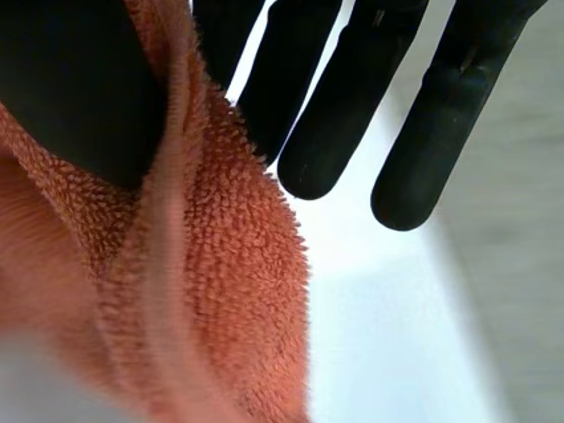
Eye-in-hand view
Verify: the spot at (x=13, y=366) has smaller depth from the camera than the spot at (x=546, y=78).
Options: Yes | No
Answer: Yes
Verify: the spot at (x=503, y=174) has smaller depth from the camera than the spot at (x=352, y=257).
Options: Yes | No
Answer: No
Verify: the spot at (x=510, y=285) has smaller depth from the camera than the spot at (x=396, y=261).
Options: No | Yes
Answer: No
Guess how far the spot at (x=340, y=409) is from the lens.
Options: 3.6 inches | 7.2 inches | 14.6 inches
Answer: 14.6 inches
Using depth, how far is the spot at (x=503, y=174) from the spot at (x=352, y=257)?
Options: 7.1 inches | 11.0 inches
Answer: 11.0 inches
how far is it the spot at (x=546, y=78) to the spot at (x=340, y=409)
Options: 17.7 inches | 9.2 inches
Answer: 17.7 inches
